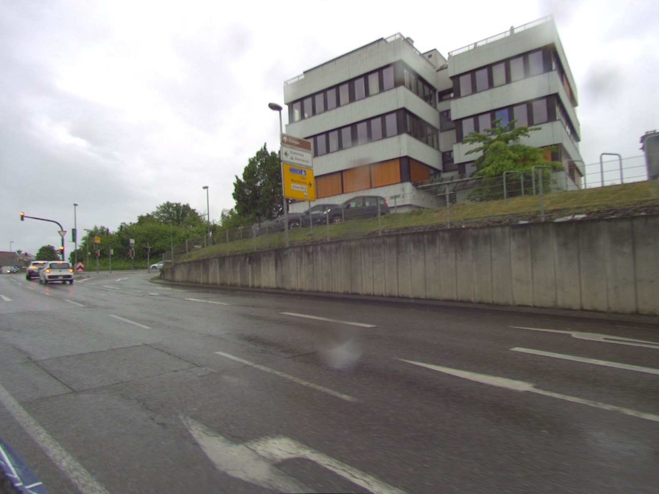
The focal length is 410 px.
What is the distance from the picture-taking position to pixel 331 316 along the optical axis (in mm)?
14859

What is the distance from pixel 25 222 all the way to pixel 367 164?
37188mm

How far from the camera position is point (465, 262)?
11091 mm

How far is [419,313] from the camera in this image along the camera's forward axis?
473 inches

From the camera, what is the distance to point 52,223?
4342 cm

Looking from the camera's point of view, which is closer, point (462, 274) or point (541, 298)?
point (541, 298)

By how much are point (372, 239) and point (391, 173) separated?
15.2 metres

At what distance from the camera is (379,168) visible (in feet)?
92.9

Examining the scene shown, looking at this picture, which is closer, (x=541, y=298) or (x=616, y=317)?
(x=616, y=317)

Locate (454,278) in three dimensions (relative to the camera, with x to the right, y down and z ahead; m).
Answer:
(3.44, 0.83, 11.31)

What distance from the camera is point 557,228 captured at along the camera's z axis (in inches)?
372

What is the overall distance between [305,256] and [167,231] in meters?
70.1

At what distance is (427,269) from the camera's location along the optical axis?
12.0 meters

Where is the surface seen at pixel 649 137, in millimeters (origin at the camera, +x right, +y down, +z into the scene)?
(8084, -2698, 10438)

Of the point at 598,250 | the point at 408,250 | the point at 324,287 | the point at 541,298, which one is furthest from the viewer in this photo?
the point at 324,287

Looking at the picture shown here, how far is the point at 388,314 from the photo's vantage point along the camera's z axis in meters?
13.0

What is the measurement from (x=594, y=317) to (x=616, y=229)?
1.85 metres

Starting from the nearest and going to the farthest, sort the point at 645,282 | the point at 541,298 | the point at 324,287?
the point at 645,282 < the point at 541,298 < the point at 324,287

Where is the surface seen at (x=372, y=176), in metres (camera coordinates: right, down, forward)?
(3.02, -4.79, 28.64)

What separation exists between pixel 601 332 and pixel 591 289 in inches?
34.9

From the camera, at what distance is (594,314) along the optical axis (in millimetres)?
8853

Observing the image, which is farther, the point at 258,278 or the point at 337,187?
the point at 337,187

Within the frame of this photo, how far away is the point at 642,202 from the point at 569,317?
10.3 feet
